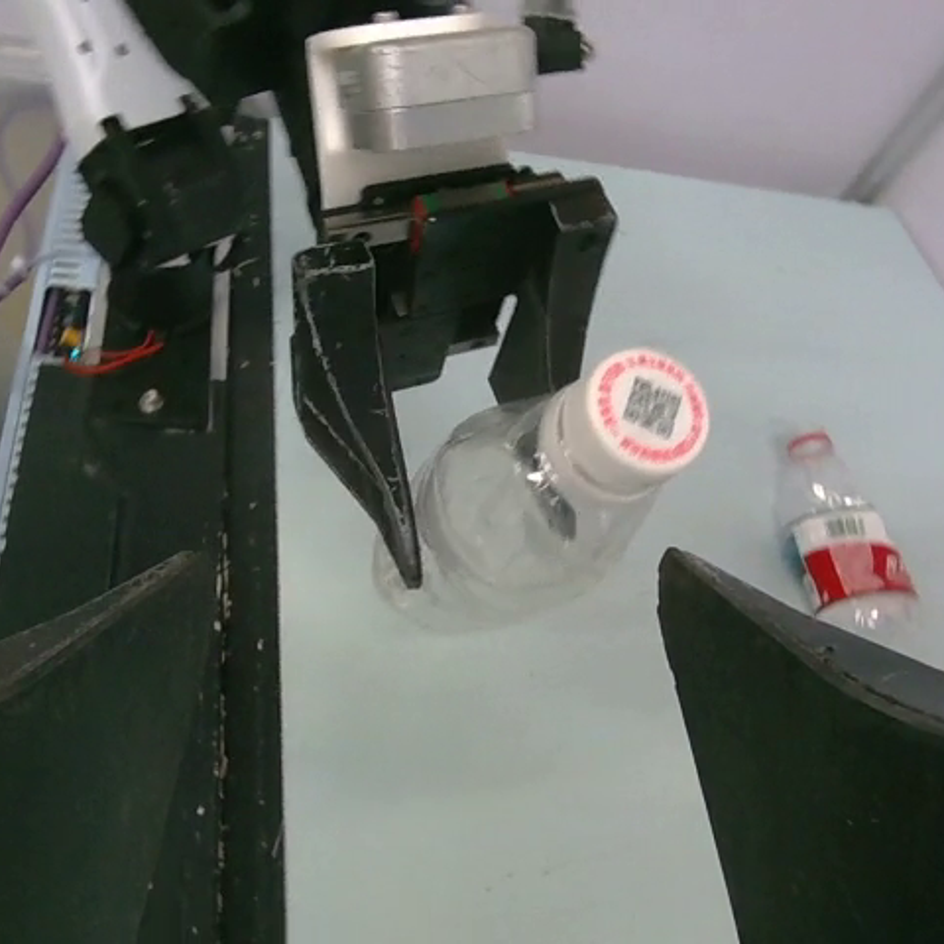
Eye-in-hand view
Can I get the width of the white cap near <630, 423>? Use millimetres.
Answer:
Roughly 36 mm.
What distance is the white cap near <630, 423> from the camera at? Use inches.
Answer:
Roughly 6.1 in.
